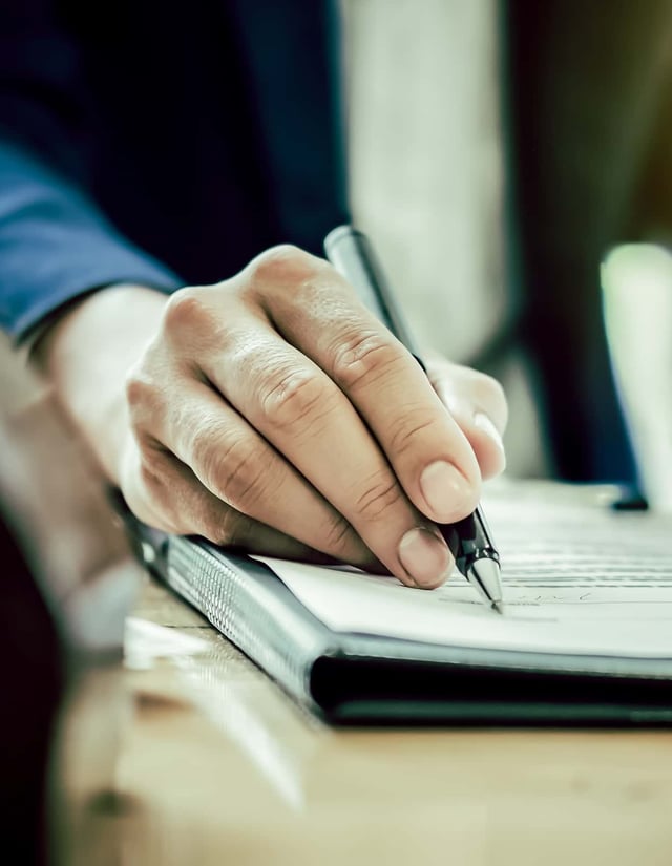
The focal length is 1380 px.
Prompt: camera to the pen located at (x=387, y=311) distance pls
[A] 10.1 centimetres [B] 20.2 centimetres [C] 40.2 centimetres [D] 80.2 centimetres
Response: [C] 40.2 centimetres

